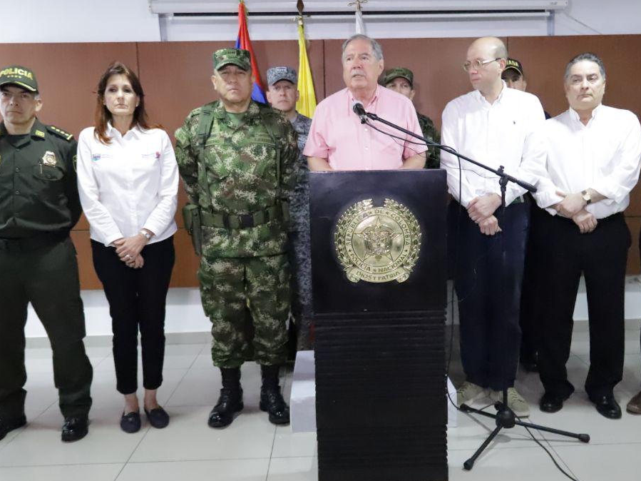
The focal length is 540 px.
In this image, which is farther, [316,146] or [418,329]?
[316,146]

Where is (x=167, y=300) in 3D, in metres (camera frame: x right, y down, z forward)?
(-1.18, 0.46, 4.25)

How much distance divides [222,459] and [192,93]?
2508 millimetres

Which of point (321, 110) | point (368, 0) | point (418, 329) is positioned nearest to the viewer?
point (418, 329)

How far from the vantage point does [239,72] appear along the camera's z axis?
8.63 ft

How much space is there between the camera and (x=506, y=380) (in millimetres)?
2564

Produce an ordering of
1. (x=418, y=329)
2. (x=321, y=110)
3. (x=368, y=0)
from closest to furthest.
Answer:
(x=418, y=329), (x=321, y=110), (x=368, y=0)

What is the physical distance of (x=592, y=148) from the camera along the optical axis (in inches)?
101

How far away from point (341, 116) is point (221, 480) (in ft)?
5.39

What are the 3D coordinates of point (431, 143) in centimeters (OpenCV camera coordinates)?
(43, -37, 204)

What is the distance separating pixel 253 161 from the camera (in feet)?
8.63

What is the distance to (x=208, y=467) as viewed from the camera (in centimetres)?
240

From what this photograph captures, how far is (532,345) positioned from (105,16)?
374cm

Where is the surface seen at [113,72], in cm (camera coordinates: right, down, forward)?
(-98, -80, 261)

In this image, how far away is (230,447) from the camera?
2.56 meters

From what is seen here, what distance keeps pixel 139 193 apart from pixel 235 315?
0.76m

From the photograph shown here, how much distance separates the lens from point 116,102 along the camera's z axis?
103 inches

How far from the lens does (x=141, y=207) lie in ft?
8.75

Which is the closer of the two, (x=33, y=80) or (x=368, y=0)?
(x=33, y=80)

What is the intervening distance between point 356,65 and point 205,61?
1873 mm

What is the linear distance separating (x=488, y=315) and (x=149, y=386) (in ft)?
5.94

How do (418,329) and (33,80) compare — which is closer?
(418,329)

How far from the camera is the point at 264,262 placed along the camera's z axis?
268cm
